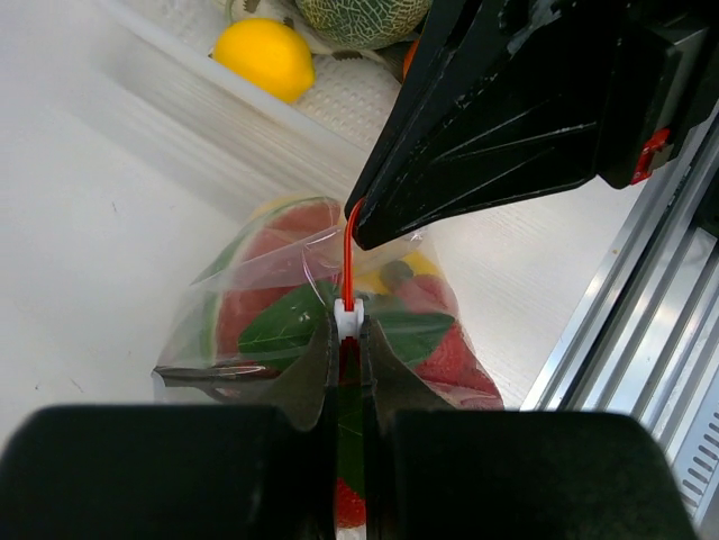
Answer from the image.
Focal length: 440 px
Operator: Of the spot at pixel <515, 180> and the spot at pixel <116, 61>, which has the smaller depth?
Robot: The spot at pixel <515, 180>, it seems.
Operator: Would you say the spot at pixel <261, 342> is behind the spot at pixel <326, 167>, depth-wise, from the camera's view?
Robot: No.
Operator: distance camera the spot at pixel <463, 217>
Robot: About 40.6 centimetres.
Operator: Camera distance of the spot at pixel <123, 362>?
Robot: Estimated at 36.1 centimetres.
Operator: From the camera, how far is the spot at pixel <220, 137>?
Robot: I'd say 40.9 centimetres.
